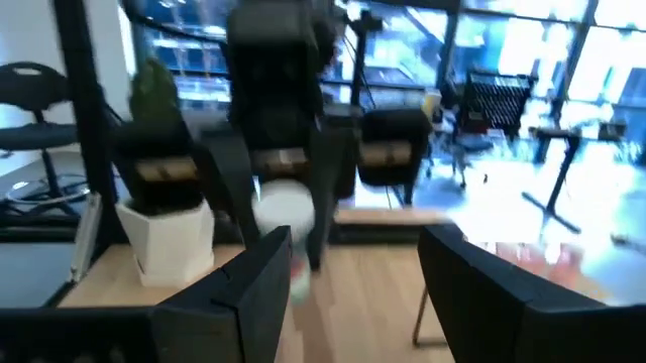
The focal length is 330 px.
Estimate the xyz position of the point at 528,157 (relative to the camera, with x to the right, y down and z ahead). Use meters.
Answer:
(2.309, -0.276, 3.783)

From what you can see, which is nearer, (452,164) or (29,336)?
(29,336)

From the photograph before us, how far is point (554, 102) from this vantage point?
12.647 ft

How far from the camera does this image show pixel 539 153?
12.395 ft

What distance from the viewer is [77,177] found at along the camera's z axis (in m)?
2.477

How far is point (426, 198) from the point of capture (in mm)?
3043

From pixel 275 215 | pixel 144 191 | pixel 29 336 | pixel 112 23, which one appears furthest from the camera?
pixel 112 23

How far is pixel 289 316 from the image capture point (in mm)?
507

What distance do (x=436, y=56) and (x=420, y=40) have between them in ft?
0.843

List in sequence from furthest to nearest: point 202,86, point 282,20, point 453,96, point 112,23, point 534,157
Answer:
point 534,157 > point 202,86 > point 112,23 > point 453,96 > point 282,20

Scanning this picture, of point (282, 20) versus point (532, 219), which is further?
point (532, 219)

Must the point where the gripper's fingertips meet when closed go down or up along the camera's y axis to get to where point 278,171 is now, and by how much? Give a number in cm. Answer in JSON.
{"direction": "up", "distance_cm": 2.4}

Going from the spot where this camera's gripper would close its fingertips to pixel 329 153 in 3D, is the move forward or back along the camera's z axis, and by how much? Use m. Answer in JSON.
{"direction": "forward", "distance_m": 0.082}

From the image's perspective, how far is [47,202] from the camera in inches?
83.39

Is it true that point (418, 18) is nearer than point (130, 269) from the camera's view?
No

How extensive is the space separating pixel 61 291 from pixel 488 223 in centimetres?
277.3

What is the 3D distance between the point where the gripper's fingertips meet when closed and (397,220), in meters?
0.715

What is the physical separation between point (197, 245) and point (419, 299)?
0.387 m

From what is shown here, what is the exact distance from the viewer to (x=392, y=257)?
2.224 ft

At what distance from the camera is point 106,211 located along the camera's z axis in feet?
1.971

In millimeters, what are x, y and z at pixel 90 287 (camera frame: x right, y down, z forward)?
(-387, 172, 522)

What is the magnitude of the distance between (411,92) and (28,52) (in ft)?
11.213

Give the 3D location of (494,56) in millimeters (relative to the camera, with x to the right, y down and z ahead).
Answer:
(1839, -1397, 3641)

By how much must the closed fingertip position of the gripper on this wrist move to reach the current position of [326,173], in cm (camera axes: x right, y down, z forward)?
(-1.2, -2.3, 7.6)

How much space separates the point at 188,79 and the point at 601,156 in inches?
194.99

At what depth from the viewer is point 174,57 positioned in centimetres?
326.8

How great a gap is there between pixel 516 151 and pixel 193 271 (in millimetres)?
4015
